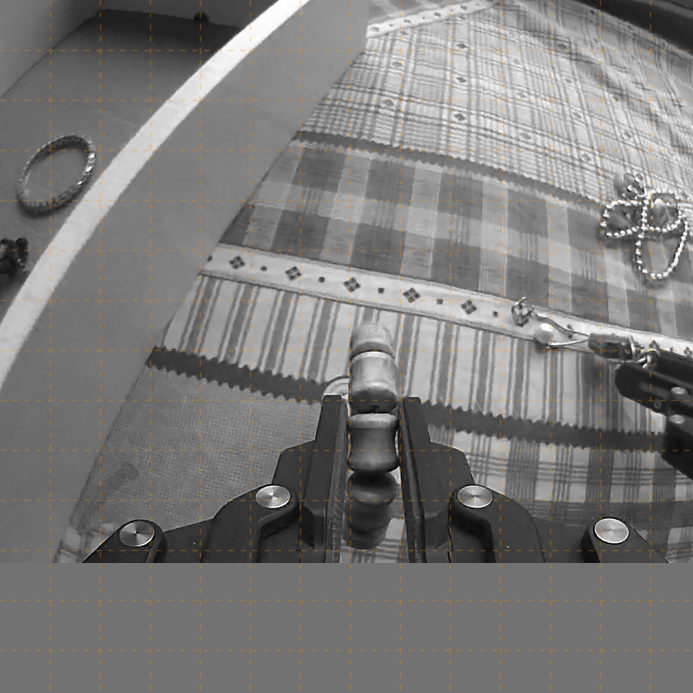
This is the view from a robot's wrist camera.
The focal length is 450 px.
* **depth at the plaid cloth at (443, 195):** 11 inches
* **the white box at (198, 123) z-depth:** 7 inches
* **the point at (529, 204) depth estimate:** 11 inches
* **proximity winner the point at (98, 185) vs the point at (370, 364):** the point at (370, 364)
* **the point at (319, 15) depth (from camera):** 9 inches
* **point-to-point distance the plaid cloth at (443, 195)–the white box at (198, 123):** 6 inches
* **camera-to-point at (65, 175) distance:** 10 inches
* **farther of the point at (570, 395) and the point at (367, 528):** the point at (570, 395)
